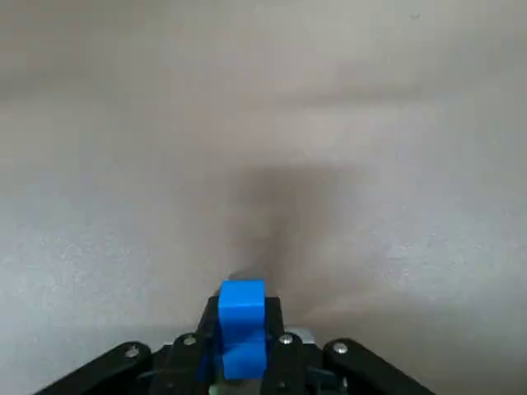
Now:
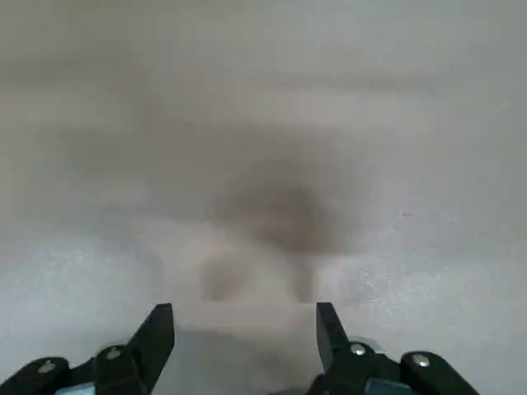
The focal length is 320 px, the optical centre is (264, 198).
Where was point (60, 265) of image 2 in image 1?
[9, 140]
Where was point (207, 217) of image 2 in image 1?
[172, 54]
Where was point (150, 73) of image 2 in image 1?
out of view
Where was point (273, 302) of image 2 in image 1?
[262, 157]
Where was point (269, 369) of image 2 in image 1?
[267, 245]
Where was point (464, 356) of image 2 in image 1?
[502, 203]
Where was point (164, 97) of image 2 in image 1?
out of view
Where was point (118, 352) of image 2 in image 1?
on the gripper
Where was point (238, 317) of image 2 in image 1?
[222, 181]
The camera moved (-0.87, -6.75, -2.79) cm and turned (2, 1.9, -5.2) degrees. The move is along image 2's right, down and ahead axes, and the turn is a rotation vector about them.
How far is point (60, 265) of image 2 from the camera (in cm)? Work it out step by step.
Match in image 1: (9, 140)
Lens distortion: small
Without the rotation = (9, 140) rotated by (-2, -1.9, 5.2) degrees = (-1, 126)
Disparity in y = 126 - 265 = -139 px
Pixels from centre = 126 - 198 = -72 px
Depth = (focal length * move down - pixels from centre * move ahead) / disparity = (320 * (-6.75) - (-72) * (-2.79)) / (-139) = (-2160 - 200.88) / (-139) = -2360.88 / (-139) = 17.0 cm
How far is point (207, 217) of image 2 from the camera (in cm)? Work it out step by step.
Match in image 1: (172, 54)
Lens distortion: small
Without the rotation = (172, 54) rotated by (-2, -1.9, 5.2) degrees = (175, 58)
Disparity in y = 58 - 217 = -159 px
Pixels from centre = 58 - 198 = -140 px
Depth = (focal length * move down - pixels from centre * move ahead) / disparity = (320 * (-6.75) - (-140) * (-2.79)) / (-159) = (-2160 - 390.6) / (-159) = -2550.6 / (-159) = 16.0 cm
